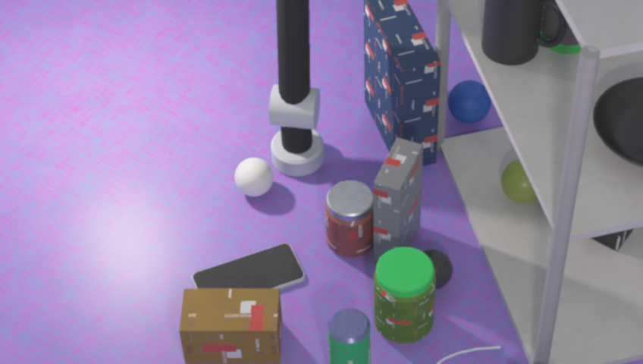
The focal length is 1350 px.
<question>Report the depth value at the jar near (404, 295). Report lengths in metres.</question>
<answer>1.73</answer>
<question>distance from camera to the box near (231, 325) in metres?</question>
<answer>1.75</answer>
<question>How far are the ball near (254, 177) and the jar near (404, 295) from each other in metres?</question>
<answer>0.34</answer>
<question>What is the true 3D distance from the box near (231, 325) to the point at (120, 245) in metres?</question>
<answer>0.28</answer>
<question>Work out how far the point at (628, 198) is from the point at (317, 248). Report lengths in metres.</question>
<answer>0.51</answer>
